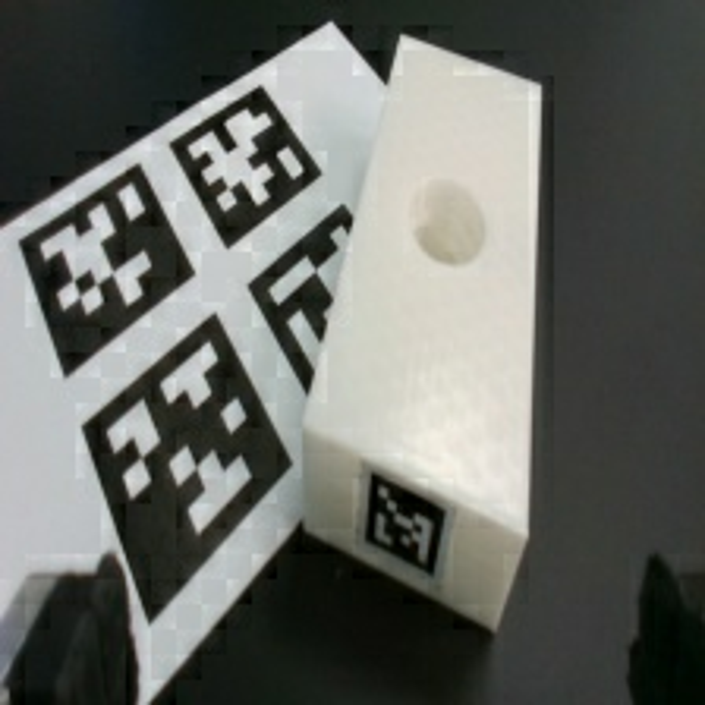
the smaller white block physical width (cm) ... 6
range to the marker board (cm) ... 18
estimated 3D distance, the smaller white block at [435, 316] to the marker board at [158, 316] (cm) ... 10
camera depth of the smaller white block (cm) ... 15
